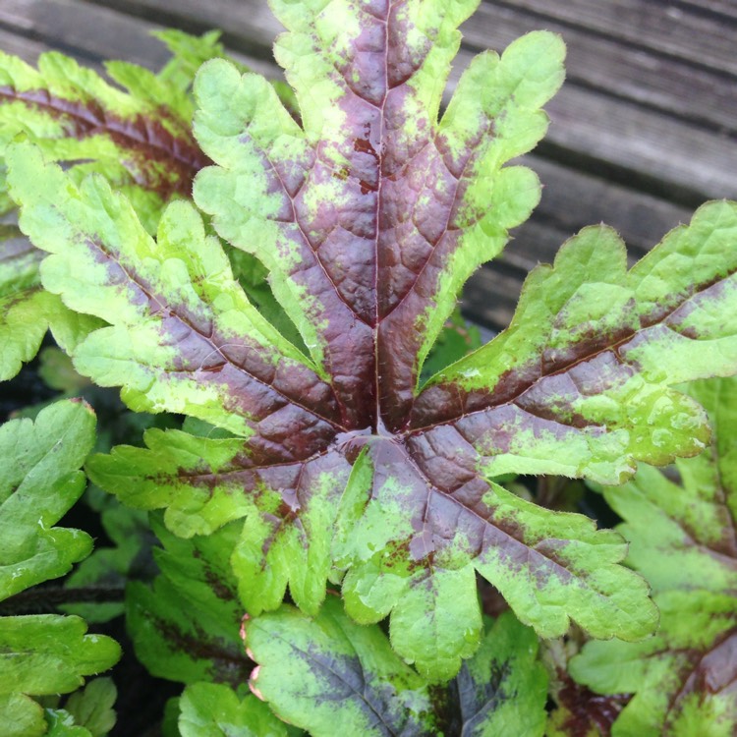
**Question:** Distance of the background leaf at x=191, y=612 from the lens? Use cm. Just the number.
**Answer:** 18

